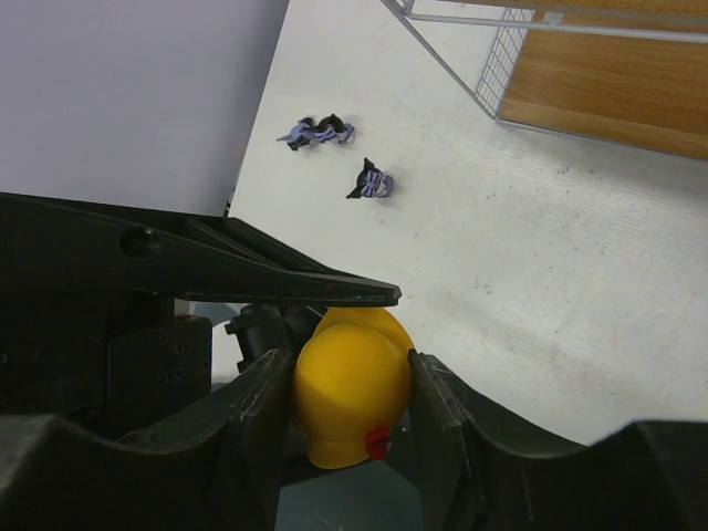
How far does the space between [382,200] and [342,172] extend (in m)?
0.077

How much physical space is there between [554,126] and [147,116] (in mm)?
523

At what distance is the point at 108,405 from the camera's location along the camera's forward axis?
140 millimetres

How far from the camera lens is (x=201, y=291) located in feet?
0.409

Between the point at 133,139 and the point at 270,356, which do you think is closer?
the point at 270,356

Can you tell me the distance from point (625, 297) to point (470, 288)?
15.6cm

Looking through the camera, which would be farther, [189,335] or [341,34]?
[341,34]

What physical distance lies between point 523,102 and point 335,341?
0.427 m

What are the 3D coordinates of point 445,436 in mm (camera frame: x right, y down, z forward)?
(18, 33, 84)

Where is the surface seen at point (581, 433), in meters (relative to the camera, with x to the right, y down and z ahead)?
(0.021, 0.016, 0.040)

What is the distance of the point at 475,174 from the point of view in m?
0.502

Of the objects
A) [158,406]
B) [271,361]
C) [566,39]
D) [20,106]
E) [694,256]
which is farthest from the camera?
[20,106]

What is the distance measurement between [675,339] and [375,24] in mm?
500

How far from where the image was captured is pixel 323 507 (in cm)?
61.7

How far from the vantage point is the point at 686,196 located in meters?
0.394

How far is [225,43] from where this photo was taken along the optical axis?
25.30 inches

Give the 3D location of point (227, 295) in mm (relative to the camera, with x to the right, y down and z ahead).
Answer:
(-37, 9, 128)

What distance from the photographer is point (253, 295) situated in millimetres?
131

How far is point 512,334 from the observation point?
1.589 feet

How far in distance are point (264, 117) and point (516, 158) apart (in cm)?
39.6

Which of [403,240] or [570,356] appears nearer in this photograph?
[570,356]

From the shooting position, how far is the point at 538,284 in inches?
18.41

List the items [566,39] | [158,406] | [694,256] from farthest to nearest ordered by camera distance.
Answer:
[566,39]
[694,256]
[158,406]
